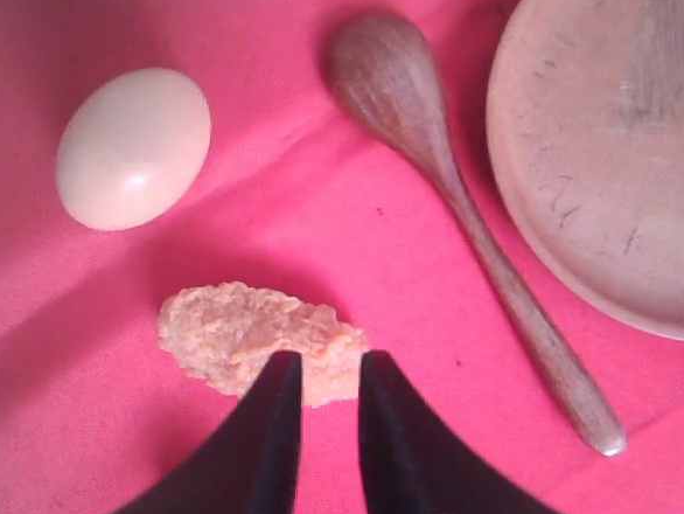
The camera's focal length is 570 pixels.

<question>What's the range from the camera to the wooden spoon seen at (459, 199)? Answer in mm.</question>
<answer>207 mm</answer>
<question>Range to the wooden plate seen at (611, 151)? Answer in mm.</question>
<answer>208 mm</answer>
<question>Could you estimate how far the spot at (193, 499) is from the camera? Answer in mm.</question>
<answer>66 mm</answer>
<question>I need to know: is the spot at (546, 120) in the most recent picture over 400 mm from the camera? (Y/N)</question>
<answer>N</answer>
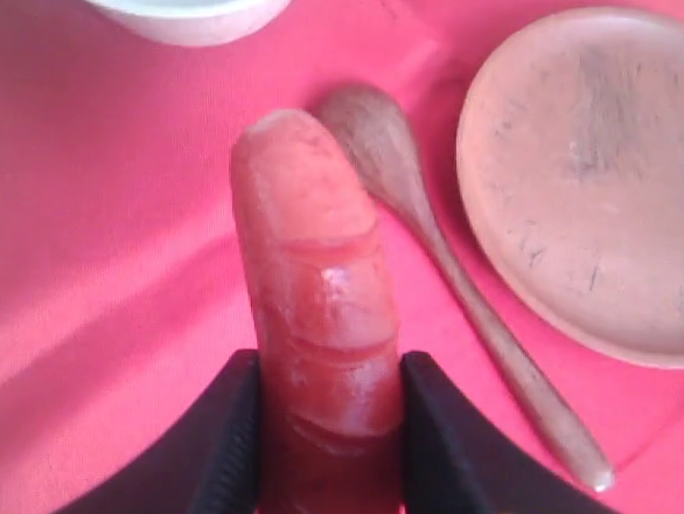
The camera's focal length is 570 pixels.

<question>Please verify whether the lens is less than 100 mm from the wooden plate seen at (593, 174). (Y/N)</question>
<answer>N</answer>
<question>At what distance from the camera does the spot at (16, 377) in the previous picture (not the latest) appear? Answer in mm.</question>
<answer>203 mm</answer>
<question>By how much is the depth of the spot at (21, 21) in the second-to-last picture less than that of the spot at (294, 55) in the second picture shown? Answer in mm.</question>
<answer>38 mm</answer>
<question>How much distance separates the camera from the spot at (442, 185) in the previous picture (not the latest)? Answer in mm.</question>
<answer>206 mm</answer>
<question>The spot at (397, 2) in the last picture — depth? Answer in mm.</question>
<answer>256 mm</answer>
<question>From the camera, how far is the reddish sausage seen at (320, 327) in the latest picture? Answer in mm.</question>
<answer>92 mm</answer>
